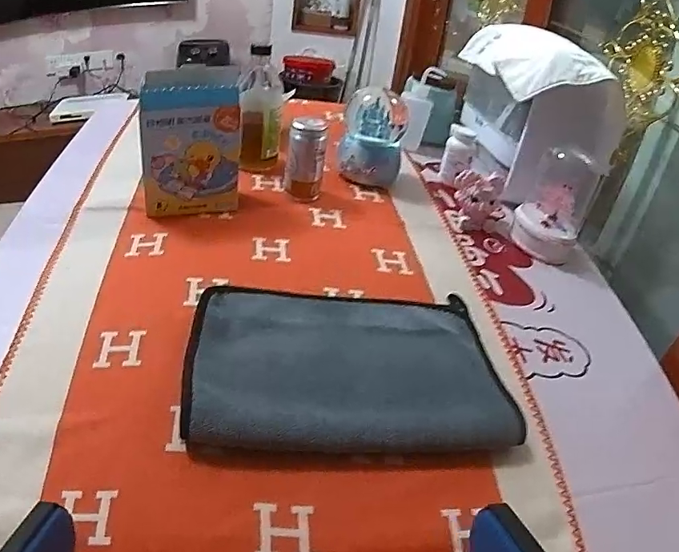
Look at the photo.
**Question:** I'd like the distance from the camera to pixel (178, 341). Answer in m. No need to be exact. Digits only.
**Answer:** 0.45

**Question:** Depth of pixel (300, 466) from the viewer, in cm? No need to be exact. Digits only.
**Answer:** 37

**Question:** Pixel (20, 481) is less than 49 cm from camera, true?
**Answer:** Yes

